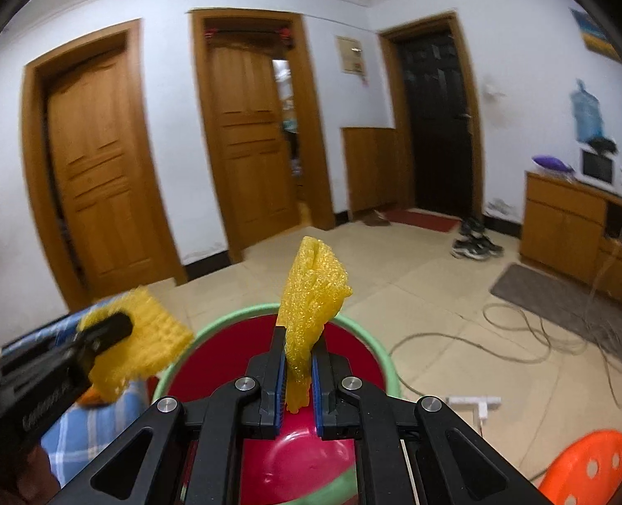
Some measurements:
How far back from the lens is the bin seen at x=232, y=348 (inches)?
approximately 11.6 in

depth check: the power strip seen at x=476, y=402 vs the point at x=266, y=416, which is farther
the power strip seen at x=476, y=402

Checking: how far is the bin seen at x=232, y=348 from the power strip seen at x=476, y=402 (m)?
approximately 0.712 m

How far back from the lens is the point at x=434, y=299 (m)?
approximately 1.128 m

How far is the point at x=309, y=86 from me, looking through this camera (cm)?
approximately 180.9 cm

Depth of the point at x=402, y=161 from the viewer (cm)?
approximately 249.3 cm

